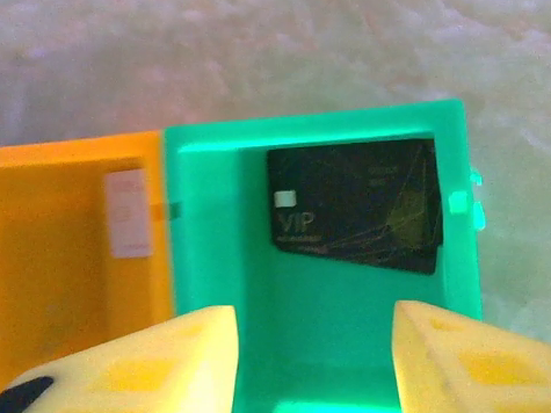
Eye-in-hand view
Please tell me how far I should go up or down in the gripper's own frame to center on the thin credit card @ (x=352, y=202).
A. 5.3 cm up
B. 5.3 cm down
B.

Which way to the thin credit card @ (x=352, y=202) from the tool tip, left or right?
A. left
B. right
B.

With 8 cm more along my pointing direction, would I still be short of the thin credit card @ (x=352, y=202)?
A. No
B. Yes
B.

